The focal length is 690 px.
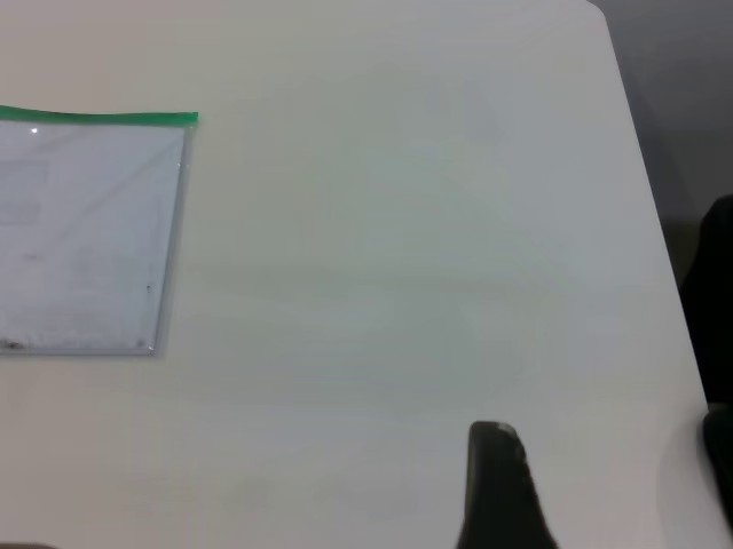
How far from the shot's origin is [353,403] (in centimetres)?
49.2

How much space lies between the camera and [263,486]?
0.458m

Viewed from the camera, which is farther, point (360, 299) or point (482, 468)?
point (360, 299)

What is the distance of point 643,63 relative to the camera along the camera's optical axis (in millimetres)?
884

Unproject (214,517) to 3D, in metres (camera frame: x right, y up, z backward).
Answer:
(-0.093, -0.151, -0.446)

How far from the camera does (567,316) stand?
541 millimetres

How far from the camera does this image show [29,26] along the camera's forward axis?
66.5cm

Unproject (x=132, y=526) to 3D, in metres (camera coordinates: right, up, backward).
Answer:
(-0.143, -0.154, -0.440)

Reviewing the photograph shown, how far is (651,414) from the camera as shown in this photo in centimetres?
50.3

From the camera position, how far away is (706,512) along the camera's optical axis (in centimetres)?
46.9

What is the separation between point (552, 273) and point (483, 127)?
162mm

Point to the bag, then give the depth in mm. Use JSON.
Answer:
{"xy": [80, 229], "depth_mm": 551}

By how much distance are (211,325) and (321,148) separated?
19.5 centimetres

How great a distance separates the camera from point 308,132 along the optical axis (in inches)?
24.52

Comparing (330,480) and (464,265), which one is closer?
(330,480)

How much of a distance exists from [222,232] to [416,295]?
16.3 centimetres

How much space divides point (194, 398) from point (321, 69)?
13.57 inches

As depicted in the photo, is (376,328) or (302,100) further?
(302,100)
